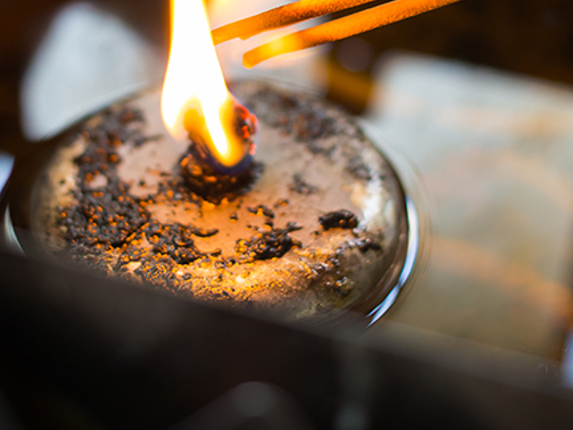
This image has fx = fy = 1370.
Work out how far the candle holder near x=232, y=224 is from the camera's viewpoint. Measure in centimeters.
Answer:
24.7 cm
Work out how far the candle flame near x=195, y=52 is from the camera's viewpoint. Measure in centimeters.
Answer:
25.0 cm
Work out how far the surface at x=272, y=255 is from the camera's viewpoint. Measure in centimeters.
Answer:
24.3 cm
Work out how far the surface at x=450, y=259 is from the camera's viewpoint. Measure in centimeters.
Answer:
26.9 cm
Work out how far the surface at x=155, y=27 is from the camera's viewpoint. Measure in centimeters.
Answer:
32.5 cm
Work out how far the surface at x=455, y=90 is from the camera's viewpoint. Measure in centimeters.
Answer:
31.7 cm
